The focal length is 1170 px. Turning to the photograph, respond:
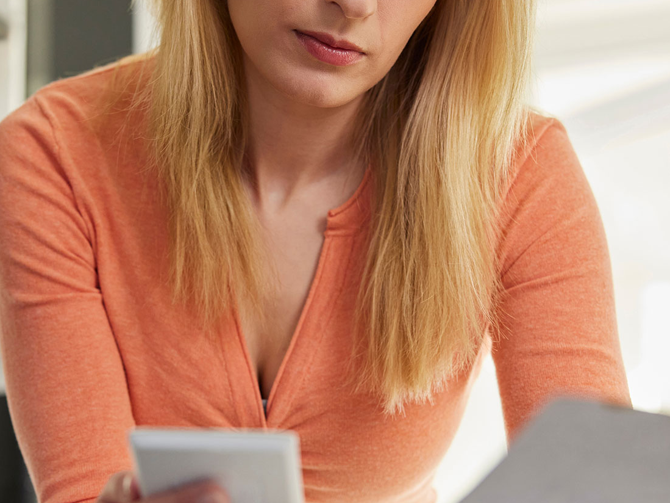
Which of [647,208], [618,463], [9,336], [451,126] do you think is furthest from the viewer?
[647,208]

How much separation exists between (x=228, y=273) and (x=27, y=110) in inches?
9.7

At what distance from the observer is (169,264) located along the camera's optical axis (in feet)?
3.53

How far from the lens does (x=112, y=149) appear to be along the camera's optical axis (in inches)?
43.9

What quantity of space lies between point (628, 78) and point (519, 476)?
3.07 m

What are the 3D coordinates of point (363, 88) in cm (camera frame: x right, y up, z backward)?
(2, 15, -107)

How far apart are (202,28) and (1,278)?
0.33 m

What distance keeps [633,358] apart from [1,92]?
1.82 metres

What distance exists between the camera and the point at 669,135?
131 inches

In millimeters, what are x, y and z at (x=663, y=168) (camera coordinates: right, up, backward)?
(892, 226, -3301)

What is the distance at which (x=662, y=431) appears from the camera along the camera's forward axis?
0.51 meters

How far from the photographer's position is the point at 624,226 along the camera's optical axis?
10.8ft

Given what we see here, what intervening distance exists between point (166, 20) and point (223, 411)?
1.31 ft

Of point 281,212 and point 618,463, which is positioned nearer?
point 618,463

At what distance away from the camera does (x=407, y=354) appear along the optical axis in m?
1.06

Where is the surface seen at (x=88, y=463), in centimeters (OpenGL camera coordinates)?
(-19, -16, -89)

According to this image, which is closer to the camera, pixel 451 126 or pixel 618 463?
pixel 618 463

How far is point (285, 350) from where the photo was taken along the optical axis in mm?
1110

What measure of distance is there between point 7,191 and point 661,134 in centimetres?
260

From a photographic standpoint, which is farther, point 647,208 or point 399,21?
point 647,208

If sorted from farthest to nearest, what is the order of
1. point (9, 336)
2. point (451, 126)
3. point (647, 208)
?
point (647, 208)
point (451, 126)
point (9, 336)

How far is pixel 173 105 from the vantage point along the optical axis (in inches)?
44.3

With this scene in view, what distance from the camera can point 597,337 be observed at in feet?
3.23
